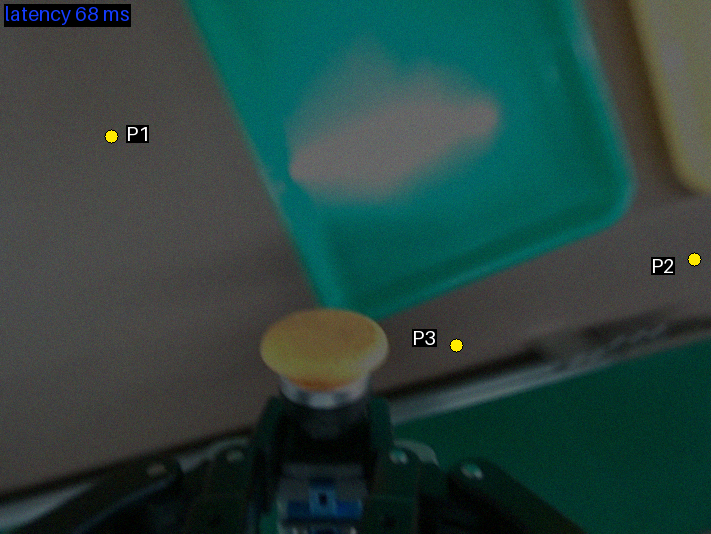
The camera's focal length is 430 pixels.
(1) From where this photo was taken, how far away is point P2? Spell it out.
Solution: Fourteen inches.
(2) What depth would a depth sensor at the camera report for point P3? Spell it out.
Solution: Fourteen inches.
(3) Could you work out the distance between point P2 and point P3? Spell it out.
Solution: Eight inches.
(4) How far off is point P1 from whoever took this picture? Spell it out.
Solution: Thirteen inches.
